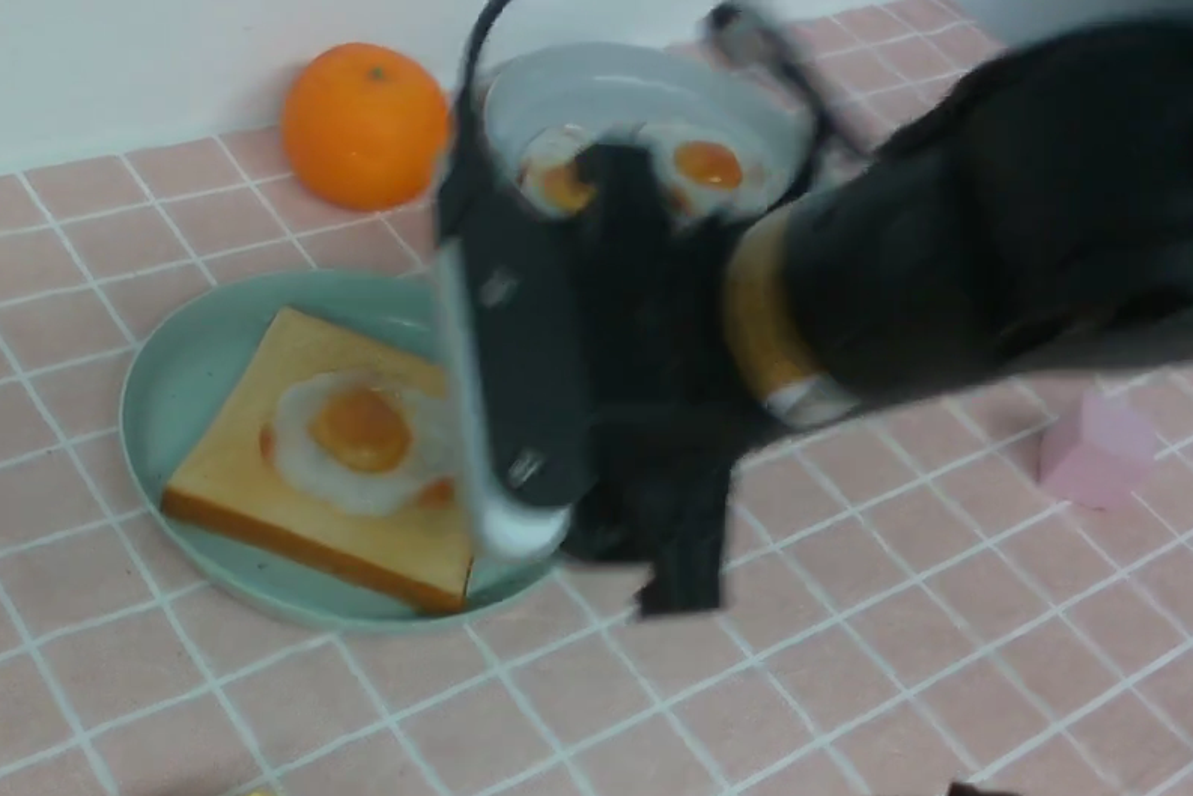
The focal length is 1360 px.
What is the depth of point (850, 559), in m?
0.58
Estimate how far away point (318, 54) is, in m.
0.66
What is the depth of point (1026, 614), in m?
0.58
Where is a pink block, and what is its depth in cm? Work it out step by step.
Pixel: (1098, 441)
Endpoints: (1071, 501), (1121, 407)
Size in pixels = √((1121 − 1071)² + (501 − 407)²) = 106 px
True size ≈ 4.9 cm
Depth = focal length × true size / size in pixels = 1360 × 4.9 / 106 = 62.9 cm
